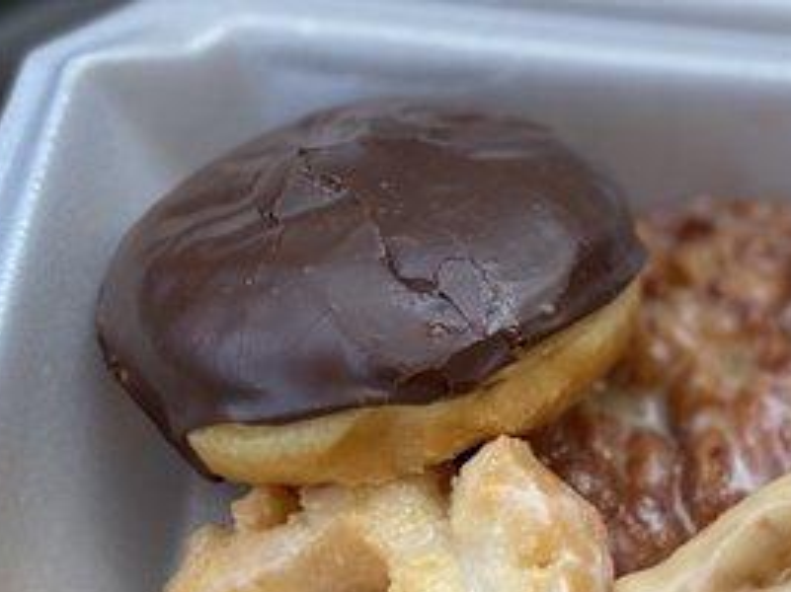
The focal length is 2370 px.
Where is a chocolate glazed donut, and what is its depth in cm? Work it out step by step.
Position in the image: (359, 267)
Endpoints: (99, 333), (626, 208)
Size in pixels = √((626 − 99)² + (333 − 208)²) = 542 px
True size ≈ 9.2 cm
Distance = focal length × true size / size in pixels = 2370 × 9.2 / 542 = 40.2 cm
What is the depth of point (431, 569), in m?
0.394
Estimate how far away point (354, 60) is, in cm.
47.5
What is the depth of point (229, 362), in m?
0.397
